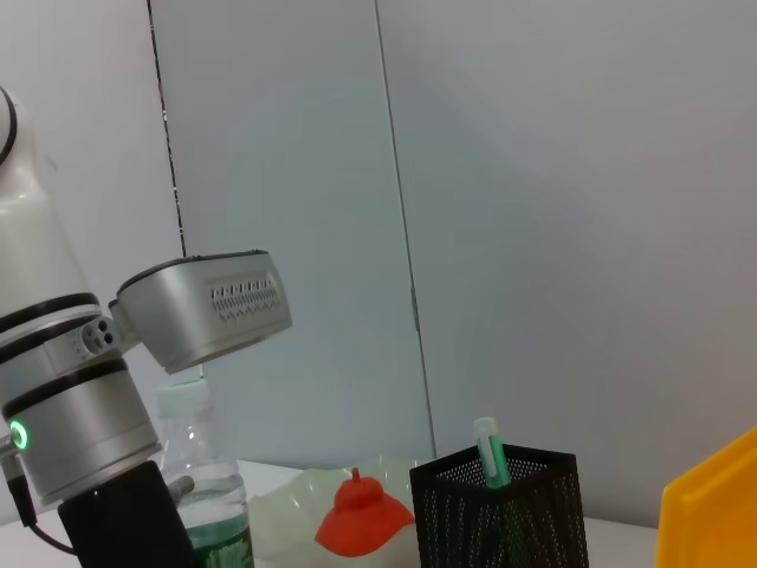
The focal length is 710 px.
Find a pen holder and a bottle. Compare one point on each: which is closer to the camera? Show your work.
Pen holder: pixel (526, 523), depth ≈ 38.6 cm
Bottle: pixel (214, 511), depth ≈ 43.9 cm
Depths: 38.6 < 43.9
Closer to the camera: pen holder
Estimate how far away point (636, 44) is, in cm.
56.1
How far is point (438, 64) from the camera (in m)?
0.706
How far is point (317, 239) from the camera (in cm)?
84.7
